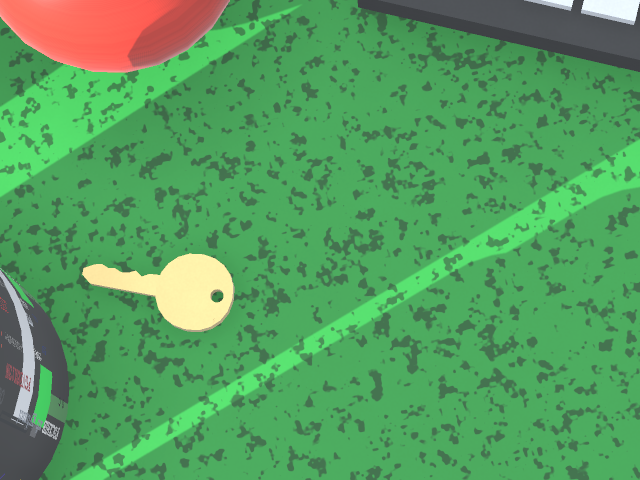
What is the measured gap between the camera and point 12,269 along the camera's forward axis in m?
0.496

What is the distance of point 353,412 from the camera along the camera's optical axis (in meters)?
0.479

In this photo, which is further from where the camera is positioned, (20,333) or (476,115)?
(476,115)

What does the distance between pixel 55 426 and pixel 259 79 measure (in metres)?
0.123

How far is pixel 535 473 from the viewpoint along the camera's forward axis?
0.472 metres

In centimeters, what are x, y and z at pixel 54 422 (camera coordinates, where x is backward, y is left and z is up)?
(-46.6, 7.5, -5.2)

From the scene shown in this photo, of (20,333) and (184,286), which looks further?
(184,286)

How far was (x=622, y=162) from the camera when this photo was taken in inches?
19.35

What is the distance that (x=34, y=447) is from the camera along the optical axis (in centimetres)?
45.3

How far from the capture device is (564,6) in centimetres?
48.7

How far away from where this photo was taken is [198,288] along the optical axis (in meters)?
0.487

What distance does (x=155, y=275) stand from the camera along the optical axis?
0.489 metres

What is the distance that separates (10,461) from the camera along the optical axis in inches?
17.26

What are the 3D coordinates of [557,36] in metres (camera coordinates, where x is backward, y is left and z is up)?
(-0.488, -0.071, 0.061)

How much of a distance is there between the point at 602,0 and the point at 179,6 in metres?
0.126

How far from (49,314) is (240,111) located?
3.33 inches

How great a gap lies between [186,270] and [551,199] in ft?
0.364

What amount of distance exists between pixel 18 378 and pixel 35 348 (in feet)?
0.071

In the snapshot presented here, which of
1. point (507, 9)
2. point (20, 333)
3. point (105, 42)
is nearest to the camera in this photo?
point (20, 333)

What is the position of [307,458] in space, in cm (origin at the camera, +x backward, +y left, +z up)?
(-47.7, 0.4, -6.4)

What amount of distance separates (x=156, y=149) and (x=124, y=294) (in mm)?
46

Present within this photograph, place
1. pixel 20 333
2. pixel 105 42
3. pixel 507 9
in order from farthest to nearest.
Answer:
1. pixel 507 9
2. pixel 105 42
3. pixel 20 333

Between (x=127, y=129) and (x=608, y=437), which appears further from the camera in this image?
(x=127, y=129)
